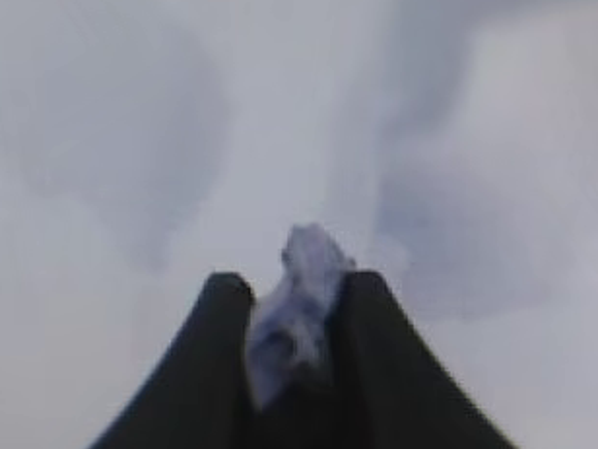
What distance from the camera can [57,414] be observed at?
169mm

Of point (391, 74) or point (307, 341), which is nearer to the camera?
point (307, 341)

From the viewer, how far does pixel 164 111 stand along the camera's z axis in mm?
139

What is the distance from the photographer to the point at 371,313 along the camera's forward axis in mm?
106

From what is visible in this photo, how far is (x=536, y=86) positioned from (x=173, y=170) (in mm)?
55

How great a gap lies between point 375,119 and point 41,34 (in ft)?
0.162

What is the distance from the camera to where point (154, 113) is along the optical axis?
0.455 ft

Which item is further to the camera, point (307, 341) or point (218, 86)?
point (218, 86)

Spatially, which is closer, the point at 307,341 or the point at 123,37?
the point at 307,341

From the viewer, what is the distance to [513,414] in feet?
0.542

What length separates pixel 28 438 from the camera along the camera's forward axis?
17.2 centimetres

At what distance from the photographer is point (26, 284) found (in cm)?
15.5

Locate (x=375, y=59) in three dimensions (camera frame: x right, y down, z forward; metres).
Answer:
(0.011, -0.023, 0.133)

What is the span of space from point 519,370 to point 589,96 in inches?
1.94

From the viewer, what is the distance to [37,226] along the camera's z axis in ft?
0.491

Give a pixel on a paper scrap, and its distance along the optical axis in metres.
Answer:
(290, 335), 0.103 metres

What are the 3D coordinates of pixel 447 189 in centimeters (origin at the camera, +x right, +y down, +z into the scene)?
(2.2, -0.5, 14.4)
